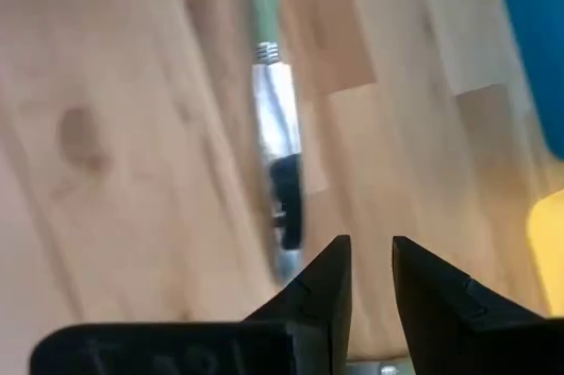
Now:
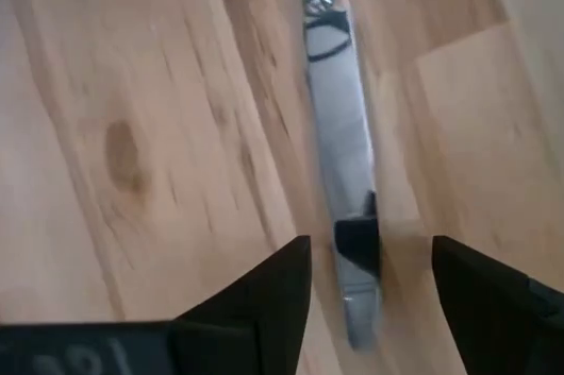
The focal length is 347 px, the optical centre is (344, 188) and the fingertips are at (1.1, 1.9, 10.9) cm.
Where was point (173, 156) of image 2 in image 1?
[135, 143]
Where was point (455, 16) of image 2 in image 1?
[352, 73]
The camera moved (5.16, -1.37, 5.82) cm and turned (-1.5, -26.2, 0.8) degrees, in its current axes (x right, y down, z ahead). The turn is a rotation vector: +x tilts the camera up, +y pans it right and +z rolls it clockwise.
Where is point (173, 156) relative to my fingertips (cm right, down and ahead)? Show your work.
Match in image 1: (135, 143)
Lens distortion: small
Corrected for the turn = (135, 143) rotated by (1.5, 26.2, -0.8) degrees = (314, 142)
Shift in x = 314 - 173 = 141 px
Pixels from centre = 314 - 344 = -30 px
Depth = (focal length * move right - pixels from centre * move ahead) / shift = (347 * 5.16 - (-30) * 5.82) / 141 = (1790.52 - (-174.6)) / 141 = 1965.12 / 141 = 13.9 cm
Right of the camera = (x - centre x) * depth / focal length = (173 - 344) * 13.9 / 347 = -6.8 cm
Down from the camera = (y - centre y) * depth / focal length = (156 - 188) * 13.9 / 347 = -1.3 cm
Offset = (right, down, depth) - fingertips = (-6.8, -1.3, 13.9) - (1.1, 1.9, 10.9) = (-7.9, -3.2, 3.0) cm
If I closed now, would that point be between the fingertips? no
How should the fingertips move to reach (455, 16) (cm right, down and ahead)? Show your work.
Match in image 1: (352, 73)
Lens distortion: small
Corrected for the turn = (352, 73) rotated by (1.5, 26.2, -0.8) degrees = (524, 46)
Shift in x = 524 - 455 = 69 px
Pixels from centre = 524 - 344 = 180 px
Depth = (focal length * move right - pixels from centre * move ahead) / shift = (347 * 5.16 - 180 * 5.82) / 69 = (1790.52 - 1047.6) / 69 = 742.92 / 69 = 10.8 cm
Right of the camera = (x - centre x) * depth / focal length = (455 - 344) * 10.8 / 347 = 3.5 cm
Down from the camera = (y - centre y) * depth / focal length = (16 - 188) * 10.8 / 347 = -5.4 cm
Offset = (right, down, depth) - fingertips = (3.5, -5.4, 10.8) - (1.1, 1.9, 10.9) = (2.4, -7.3, -0.1) cm
If I closed now, would that point be between the fingertips? no
